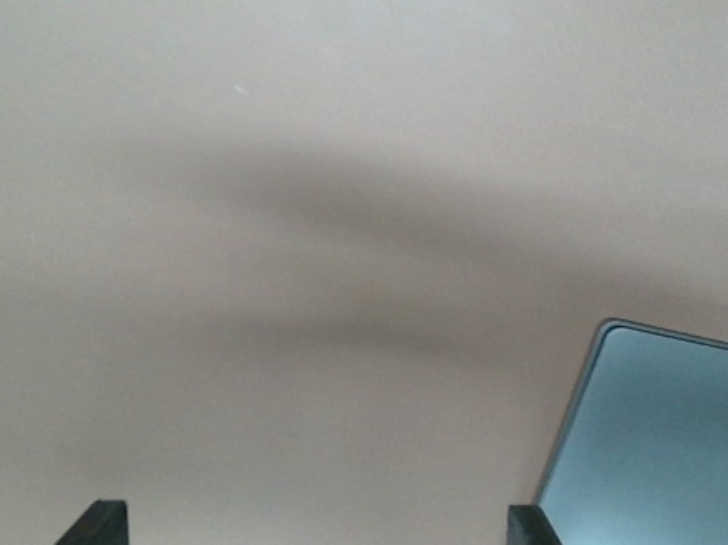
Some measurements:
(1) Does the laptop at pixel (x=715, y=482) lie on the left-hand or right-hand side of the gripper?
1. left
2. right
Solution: 2
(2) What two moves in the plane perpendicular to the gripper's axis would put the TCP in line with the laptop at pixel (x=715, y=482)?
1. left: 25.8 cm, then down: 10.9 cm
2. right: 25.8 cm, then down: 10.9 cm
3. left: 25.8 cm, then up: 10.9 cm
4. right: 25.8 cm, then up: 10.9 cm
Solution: 2
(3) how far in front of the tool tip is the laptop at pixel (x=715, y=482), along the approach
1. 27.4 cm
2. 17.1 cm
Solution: 1
